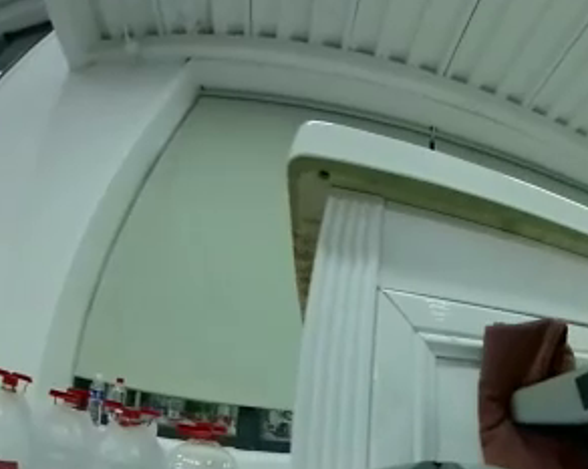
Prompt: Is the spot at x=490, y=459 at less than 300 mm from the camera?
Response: yes

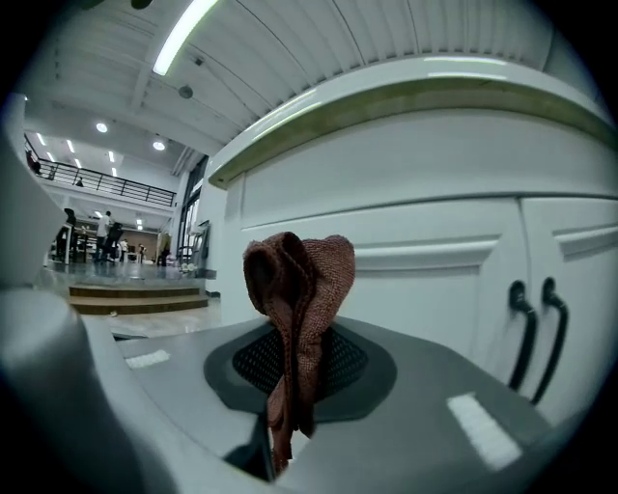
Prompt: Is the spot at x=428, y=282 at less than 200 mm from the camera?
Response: yes

